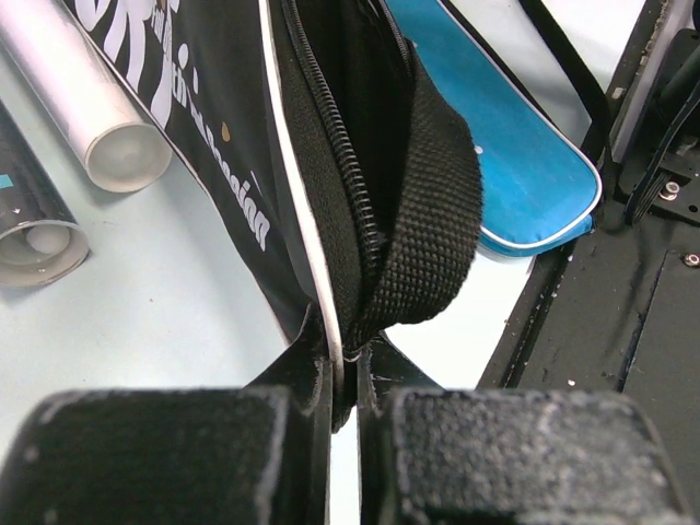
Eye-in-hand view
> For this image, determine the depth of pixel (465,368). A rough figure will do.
Roughly 29 centimeters from the viewpoint.
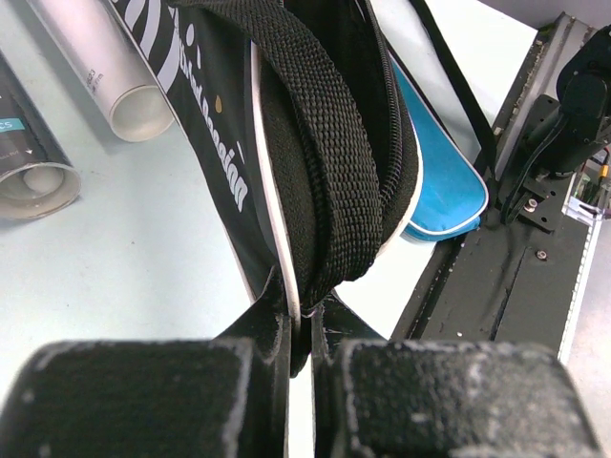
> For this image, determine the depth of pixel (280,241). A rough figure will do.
Roughly 10 centimeters from the viewpoint.
